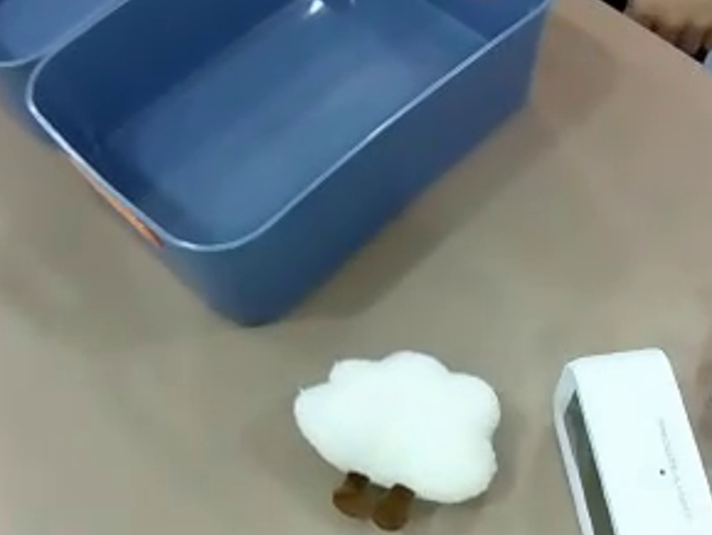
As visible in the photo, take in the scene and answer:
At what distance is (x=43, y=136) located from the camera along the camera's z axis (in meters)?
0.584

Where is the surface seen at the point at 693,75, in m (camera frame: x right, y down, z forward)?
(0.231, -0.139, 0.584)

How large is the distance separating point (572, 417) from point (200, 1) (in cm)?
36.0

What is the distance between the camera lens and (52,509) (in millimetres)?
465

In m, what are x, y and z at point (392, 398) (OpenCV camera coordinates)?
(0.018, 0.064, 0.433)

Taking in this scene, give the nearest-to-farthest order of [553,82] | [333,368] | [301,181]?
[333,368], [301,181], [553,82]

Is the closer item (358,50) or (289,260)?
(289,260)

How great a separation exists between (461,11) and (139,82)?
222mm

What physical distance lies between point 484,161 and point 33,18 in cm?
37.8

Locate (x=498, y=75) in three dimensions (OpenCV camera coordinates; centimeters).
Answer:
(8.2, -11.3, 51.1)

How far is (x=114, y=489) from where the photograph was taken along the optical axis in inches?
18.44

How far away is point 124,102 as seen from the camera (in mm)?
577

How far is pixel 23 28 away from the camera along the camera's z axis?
2.161ft

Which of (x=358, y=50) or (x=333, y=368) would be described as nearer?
(x=333, y=368)

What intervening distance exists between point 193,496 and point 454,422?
14.8 centimetres

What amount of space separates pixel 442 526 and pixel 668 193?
25.3 cm

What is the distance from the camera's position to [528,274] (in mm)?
512

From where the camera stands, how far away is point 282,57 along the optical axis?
2.006 feet

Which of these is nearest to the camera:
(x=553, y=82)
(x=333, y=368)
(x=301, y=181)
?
(x=333, y=368)

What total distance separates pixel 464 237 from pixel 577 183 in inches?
3.22

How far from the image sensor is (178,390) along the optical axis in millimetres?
495

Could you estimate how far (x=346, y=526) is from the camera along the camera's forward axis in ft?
1.461

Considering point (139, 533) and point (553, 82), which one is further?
point (553, 82)
